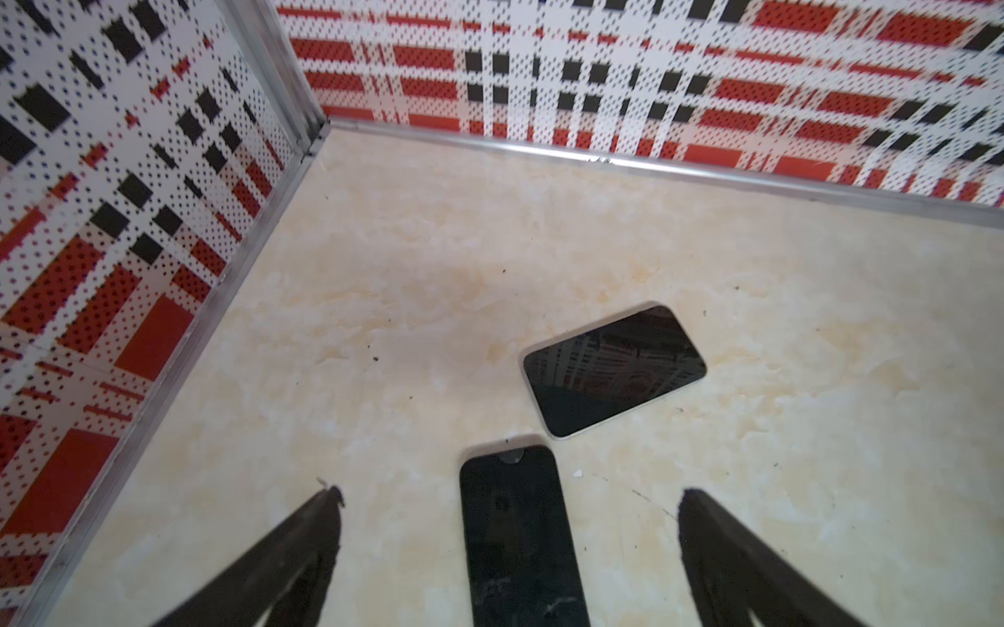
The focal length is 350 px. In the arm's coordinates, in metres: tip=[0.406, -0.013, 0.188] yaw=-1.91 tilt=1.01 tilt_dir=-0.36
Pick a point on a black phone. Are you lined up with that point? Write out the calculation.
Black phone: pixel (516, 536)
Where the gripper would land if lowered straight down: (498, 527)
Error right in the image ≈ 0.012 m
Error up in the image ≈ -0.005 m
Image right, in the arm's axes = (cos(yaw), sin(yaw)) = (cos(-1.91), sin(-1.91)) = (-0.333, -0.943)
Image up, in the arm's axes = (-sin(yaw), cos(yaw)) = (0.943, -0.333)
Move = error right * image right + error up * image up = 0.012 * (-0.333, -0.943) + (-0.005) * (0.943, -0.333) = (-0.009, -0.010) m
New position = tip + move = (0.406, -0.013) + (-0.009, -0.010) = (0.397, -0.023) m
Length of the move = sqrt((-0.009)^2 + (-0.010)^2) = 0.013 m
Lined up (within 0.02 m)? 0.013 < 0.02, so yes
